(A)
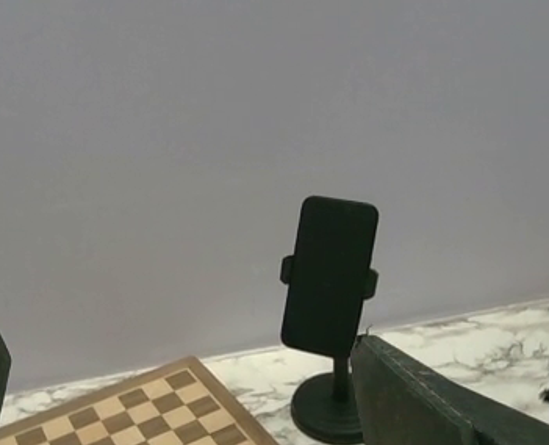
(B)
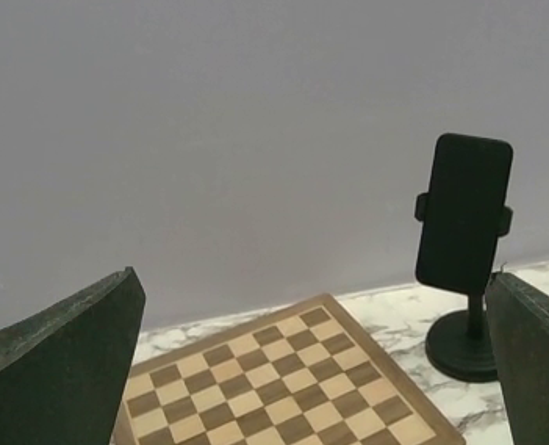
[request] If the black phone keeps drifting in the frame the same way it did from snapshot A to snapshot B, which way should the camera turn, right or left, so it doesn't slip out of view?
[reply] Right
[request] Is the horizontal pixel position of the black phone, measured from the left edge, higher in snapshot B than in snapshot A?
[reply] Yes
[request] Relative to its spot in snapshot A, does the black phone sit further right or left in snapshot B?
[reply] Right
